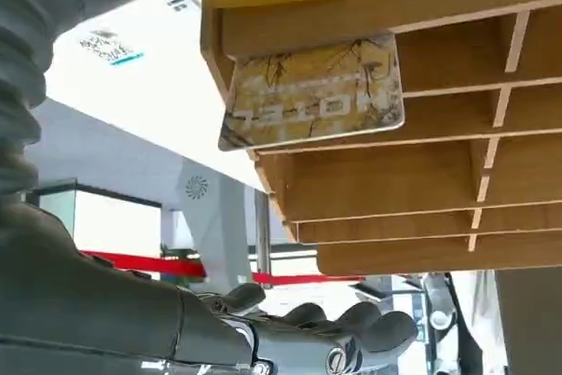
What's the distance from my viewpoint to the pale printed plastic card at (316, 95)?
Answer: 5.0 inches
